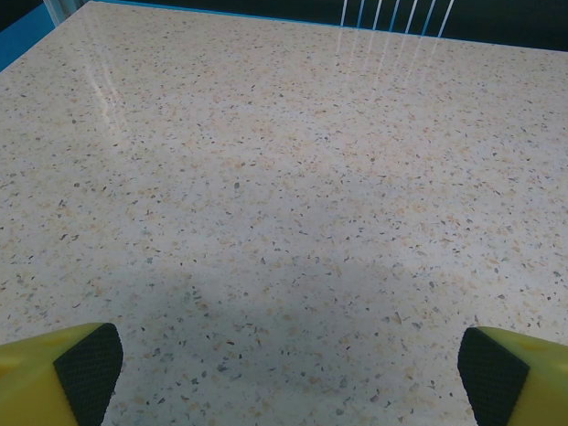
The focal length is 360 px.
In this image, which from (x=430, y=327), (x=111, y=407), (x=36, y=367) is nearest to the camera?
(x=36, y=367)

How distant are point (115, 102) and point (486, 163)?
0.283 m

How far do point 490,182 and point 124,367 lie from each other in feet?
0.798

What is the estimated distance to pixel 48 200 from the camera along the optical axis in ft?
0.701

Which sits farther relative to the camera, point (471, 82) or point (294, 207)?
point (471, 82)

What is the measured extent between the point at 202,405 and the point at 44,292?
0.099m

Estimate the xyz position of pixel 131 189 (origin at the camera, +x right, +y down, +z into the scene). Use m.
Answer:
(-0.095, -0.015, 0.222)

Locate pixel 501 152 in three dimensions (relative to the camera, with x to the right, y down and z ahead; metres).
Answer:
(0.161, -0.045, 0.260)

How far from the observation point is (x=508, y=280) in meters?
0.192

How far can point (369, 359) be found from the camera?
0.532 ft

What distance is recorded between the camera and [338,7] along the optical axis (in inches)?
15.82

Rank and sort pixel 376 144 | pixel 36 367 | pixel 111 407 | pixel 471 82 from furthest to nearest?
1. pixel 471 82
2. pixel 376 144
3. pixel 111 407
4. pixel 36 367

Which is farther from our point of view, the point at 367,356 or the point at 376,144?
the point at 376,144

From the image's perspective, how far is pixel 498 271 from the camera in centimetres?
19.5

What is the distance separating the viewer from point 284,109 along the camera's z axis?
0.926 feet

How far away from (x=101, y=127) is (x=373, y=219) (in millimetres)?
205

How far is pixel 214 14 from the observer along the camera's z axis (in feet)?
1.285

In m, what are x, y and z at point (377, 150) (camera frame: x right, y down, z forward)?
(0.067, -0.045, 0.255)

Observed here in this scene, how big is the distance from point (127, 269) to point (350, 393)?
12.6 centimetres

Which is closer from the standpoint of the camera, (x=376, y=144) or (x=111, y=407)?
(x=111, y=407)

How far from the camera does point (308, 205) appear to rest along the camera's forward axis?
0.220 m

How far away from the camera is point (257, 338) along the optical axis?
16.6 cm

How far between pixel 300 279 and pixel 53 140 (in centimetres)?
20.1
